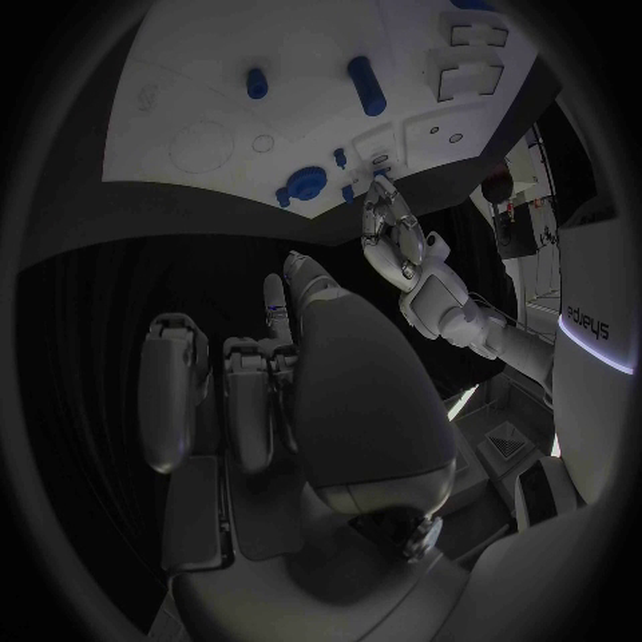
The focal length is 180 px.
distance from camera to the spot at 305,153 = 18.7 cm
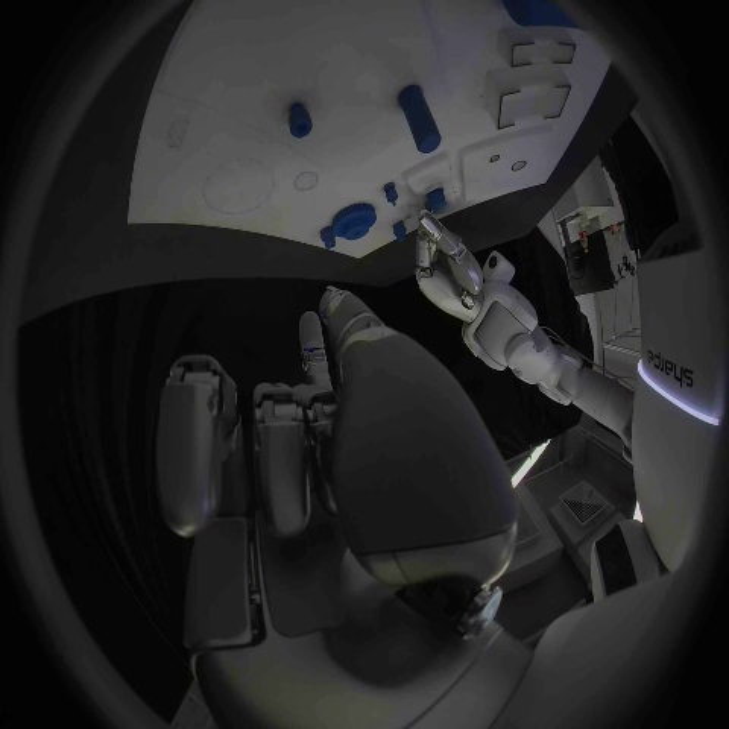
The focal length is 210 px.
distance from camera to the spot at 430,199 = 22.9 cm
